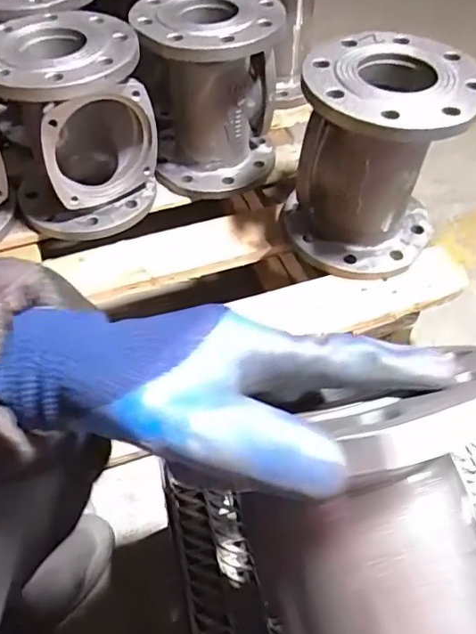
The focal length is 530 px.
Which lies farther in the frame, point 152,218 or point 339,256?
point 152,218

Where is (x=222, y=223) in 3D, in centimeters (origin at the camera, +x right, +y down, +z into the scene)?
(-2.2, -13.1, 73.7)

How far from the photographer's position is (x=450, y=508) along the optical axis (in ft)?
0.86

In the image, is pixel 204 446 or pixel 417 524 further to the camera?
pixel 417 524

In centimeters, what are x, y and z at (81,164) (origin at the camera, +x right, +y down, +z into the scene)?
(-23.4, -22.9, 78.5)

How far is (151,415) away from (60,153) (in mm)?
702

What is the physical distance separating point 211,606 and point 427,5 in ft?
5.23

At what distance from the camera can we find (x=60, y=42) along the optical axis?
61.8cm

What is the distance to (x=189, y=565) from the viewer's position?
44.0cm

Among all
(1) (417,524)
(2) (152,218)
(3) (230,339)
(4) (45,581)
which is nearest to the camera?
(3) (230,339)

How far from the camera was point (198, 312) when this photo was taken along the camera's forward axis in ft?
0.79

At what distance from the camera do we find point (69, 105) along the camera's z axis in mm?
597

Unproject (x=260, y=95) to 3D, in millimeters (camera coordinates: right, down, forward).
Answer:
(31, -309, 739)

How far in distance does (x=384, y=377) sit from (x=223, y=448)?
84 millimetres

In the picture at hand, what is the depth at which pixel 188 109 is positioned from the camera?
722 mm

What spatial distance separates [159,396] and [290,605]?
307 mm

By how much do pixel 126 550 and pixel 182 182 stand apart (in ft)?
1.65

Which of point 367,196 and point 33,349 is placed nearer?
point 33,349

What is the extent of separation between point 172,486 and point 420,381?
0.30 m

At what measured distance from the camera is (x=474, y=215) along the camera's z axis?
3.280ft

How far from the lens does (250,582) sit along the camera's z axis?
437mm

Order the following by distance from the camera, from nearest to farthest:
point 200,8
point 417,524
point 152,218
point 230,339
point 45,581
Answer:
point 230,339 → point 417,524 → point 45,581 → point 200,8 → point 152,218

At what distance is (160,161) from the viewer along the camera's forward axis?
0.82m
